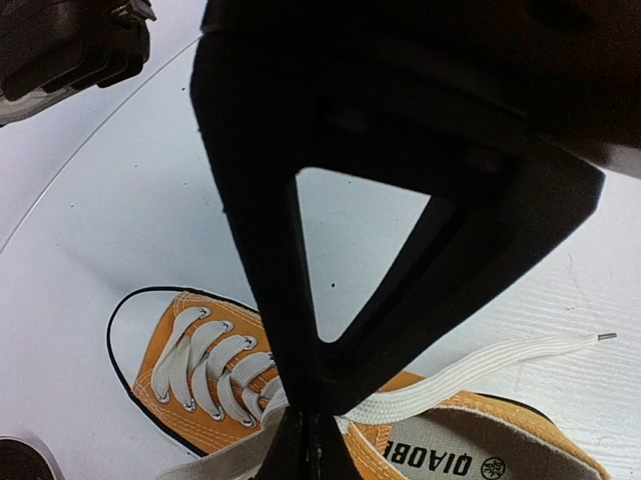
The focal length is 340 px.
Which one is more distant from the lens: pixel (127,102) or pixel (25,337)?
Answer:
Pixel (127,102) is more distant.
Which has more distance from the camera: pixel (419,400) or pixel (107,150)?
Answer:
Farther: pixel (107,150)
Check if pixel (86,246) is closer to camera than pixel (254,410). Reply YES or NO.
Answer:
NO
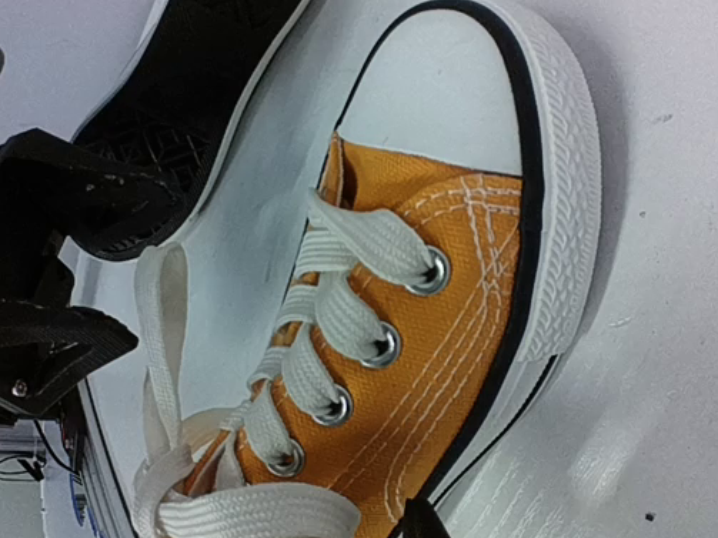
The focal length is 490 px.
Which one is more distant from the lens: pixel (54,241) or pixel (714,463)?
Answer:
Pixel (54,241) is more distant.
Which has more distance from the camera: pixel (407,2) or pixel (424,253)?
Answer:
Farther: pixel (407,2)
